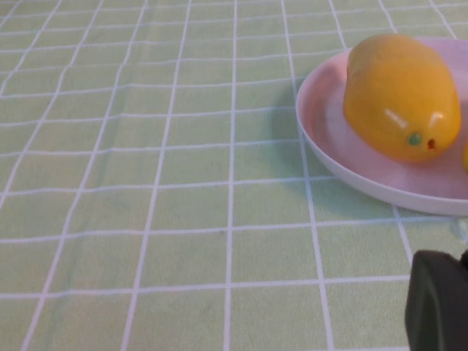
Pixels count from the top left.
If I'm looking through this camera, how far away is the pink plate at [327, 133]?
355 mm

From the camera, how far is the yellow fruit at [401, 94]?
290 mm

Q: distance between the yellow fruit at [401, 94] and the pink plate at [327, 133]?
75 mm

Please work out how wide the yellow fruit at [401, 94] is.
65 mm

